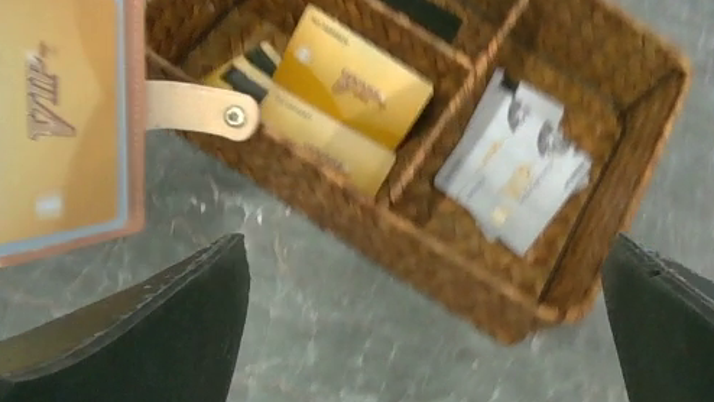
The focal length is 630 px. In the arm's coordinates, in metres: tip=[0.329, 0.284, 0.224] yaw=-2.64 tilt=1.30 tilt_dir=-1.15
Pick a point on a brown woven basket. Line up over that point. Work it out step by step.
Brown woven basket: pixel (544, 29)
Where the gripper would land: (324, 352)
Error right in the image ≈ 0.127 m
Error up in the image ≈ 0.207 m
Image right, in the arm's axes = (cos(yaw), sin(yaw)) = (cos(-2.64), sin(-2.64)) = (-0.877, -0.481)
Image up, in the arm's axes = (-sin(yaw), cos(yaw)) = (0.481, -0.877)
Move = error right × image right + error up × image up = 0.127 × (-0.877, -0.481) + 0.207 × (0.481, -0.877) = (-0.012, -0.243) m
New position = tip + move = (0.329, 0.284) + (-0.012, -0.243) = (0.317, 0.041) m
Length of the move = √((-0.012)² + (-0.243)²) = 0.243 m
Already lined up (within 0.02 m)? 0.243 ≥ 0.02, so no
